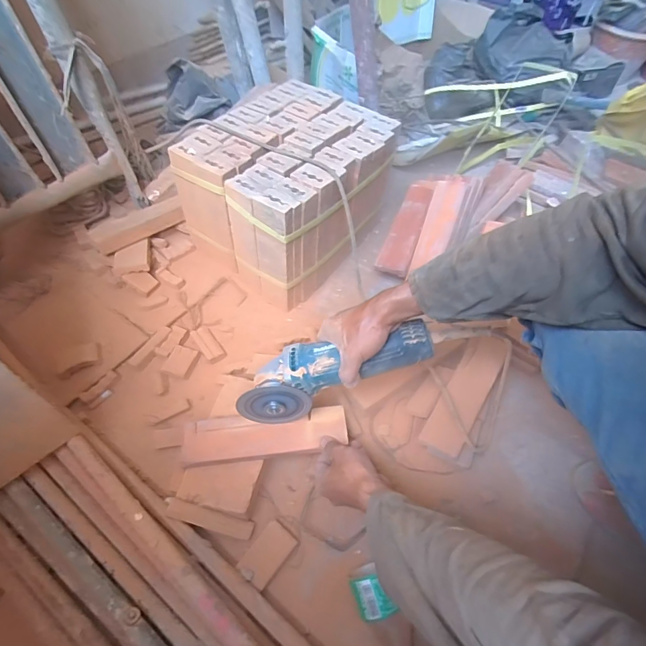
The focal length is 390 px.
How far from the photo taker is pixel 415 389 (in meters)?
0.656

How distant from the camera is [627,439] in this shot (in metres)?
0.360

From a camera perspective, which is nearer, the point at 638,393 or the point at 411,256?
the point at 638,393

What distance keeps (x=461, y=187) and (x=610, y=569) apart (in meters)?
0.623

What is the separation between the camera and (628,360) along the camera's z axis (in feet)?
1.155

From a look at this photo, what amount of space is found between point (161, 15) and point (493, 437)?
5.033 ft

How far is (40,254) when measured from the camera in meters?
0.810

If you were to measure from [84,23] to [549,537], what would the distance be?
1.505 meters

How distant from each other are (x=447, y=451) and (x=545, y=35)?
3.695ft

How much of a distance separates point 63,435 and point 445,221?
0.707 m

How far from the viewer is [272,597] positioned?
496mm

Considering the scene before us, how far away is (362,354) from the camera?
48.1 centimetres

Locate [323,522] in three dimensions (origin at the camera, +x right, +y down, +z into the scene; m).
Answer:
(0.000, 0.285, 0.558)

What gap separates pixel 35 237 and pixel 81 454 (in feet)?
1.807

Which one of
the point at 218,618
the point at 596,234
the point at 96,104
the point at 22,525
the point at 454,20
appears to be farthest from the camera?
the point at 454,20

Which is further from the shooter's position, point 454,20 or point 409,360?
point 454,20

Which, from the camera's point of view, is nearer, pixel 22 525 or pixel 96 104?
pixel 22 525

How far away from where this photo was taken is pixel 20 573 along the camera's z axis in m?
0.479

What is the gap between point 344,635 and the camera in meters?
0.476

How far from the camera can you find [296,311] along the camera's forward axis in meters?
0.762

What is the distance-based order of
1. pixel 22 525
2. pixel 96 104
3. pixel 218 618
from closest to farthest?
pixel 218 618
pixel 22 525
pixel 96 104

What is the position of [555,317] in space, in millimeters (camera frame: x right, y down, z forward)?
(224, -5, 375)

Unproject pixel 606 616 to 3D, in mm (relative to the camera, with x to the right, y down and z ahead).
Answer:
(165, 170, 227)
